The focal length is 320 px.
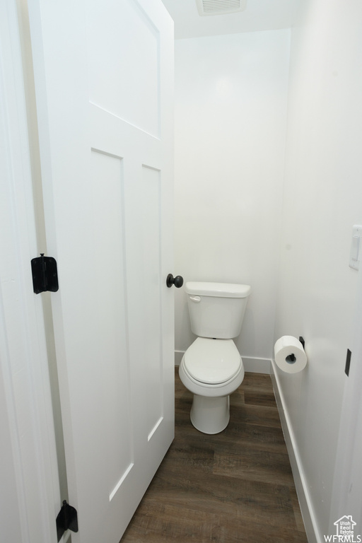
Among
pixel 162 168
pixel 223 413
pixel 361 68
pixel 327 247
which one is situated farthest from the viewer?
pixel 223 413

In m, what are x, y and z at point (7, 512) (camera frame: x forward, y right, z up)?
(0.80, -0.44, -0.61)

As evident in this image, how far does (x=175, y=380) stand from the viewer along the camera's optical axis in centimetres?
244

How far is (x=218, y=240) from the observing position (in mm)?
2324

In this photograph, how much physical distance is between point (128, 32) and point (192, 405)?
1879mm

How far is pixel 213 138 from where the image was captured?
2211 mm

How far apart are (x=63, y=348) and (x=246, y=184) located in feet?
5.87

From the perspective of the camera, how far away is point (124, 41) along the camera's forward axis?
3.30 ft

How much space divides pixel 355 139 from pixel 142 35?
31.7 inches

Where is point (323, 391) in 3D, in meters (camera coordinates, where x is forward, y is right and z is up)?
(1.13, 0.51, -0.43)

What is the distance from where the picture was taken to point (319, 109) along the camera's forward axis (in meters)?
1.30

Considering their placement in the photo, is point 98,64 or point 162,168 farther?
point 162,168

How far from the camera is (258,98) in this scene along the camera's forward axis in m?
2.11

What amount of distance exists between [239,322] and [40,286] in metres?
1.61

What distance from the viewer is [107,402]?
104 cm

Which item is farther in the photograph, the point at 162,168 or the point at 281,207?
the point at 281,207

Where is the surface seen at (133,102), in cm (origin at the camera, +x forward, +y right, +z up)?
(108, -16, 57)

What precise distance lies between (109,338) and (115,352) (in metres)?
0.07

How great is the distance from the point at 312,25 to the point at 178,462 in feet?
7.16

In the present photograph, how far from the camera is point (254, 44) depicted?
2055 millimetres

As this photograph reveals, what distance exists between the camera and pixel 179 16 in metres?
1.91

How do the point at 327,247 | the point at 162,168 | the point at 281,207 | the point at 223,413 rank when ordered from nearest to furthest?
the point at 327,247 → the point at 162,168 → the point at 223,413 → the point at 281,207

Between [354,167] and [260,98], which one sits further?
[260,98]
